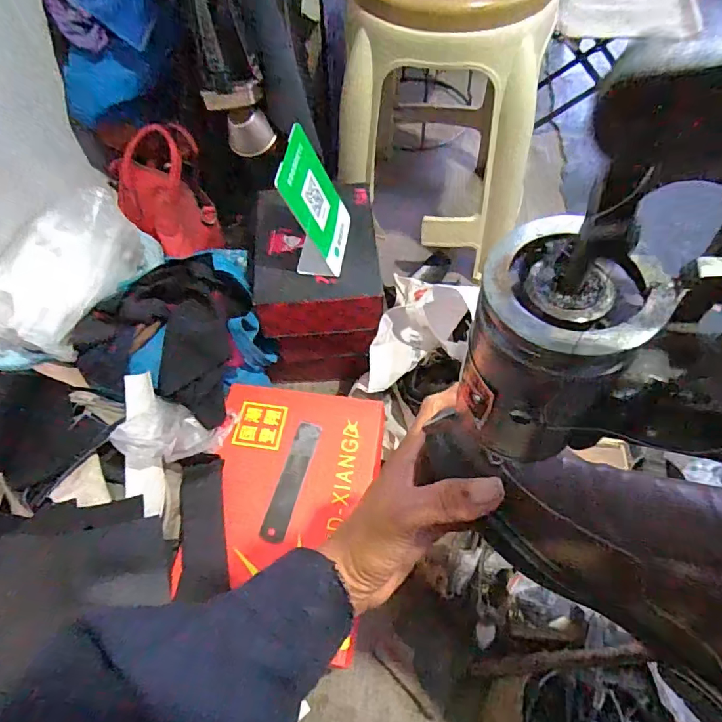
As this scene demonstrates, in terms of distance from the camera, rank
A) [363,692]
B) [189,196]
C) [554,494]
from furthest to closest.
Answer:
[189,196] > [363,692] > [554,494]

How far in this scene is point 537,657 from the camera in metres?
0.58

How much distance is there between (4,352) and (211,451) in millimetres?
301

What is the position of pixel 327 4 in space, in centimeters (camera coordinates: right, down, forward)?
(-4.8, -51.0, 70.5)

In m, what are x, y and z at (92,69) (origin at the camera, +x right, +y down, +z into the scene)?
(-0.391, -0.425, 0.717)

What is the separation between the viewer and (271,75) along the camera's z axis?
2.200 feet

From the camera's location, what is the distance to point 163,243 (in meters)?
0.89

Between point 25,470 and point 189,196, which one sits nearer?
point 25,470

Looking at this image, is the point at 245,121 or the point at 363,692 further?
the point at 245,121

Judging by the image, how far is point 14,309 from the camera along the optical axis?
2.010 ft

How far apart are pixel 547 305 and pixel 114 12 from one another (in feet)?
2.52

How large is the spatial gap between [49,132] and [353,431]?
701 mm

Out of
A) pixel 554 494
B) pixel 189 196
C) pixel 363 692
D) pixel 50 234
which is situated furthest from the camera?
pixel 189 196

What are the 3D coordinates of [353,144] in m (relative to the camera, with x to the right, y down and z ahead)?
(-0.012, -0.331, 0.752)

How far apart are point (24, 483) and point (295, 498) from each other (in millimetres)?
355

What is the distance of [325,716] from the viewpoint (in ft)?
1.96

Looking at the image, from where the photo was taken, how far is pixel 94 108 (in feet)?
2.50

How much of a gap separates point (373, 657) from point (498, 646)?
0.16m

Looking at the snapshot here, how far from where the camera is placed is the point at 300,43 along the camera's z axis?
28.67 inches

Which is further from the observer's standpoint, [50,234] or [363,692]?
[50,234]

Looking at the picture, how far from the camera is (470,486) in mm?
290

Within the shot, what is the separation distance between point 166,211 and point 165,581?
61.7cm

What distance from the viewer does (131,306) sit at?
2.194ft
